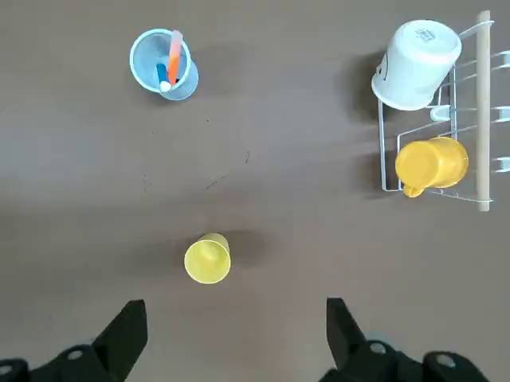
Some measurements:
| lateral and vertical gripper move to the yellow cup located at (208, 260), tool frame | left: 81mm and down: 118mm |
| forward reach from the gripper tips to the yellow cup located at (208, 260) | 401mm |
